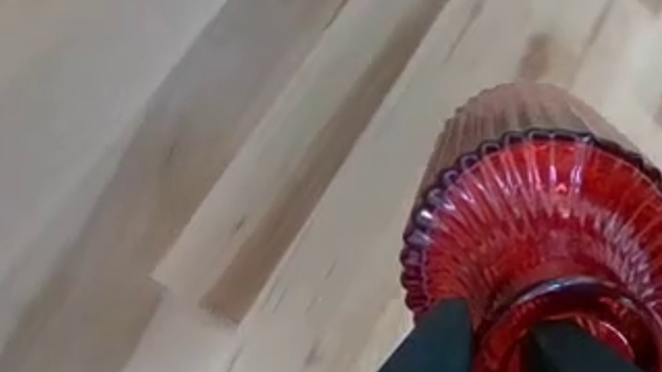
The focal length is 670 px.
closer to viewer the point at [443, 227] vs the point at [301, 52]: The point at [443, 227]
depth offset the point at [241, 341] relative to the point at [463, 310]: 212 mm
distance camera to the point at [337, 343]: 326 mm
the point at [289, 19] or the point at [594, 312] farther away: The point at [289, 19]
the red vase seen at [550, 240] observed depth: 107 mm
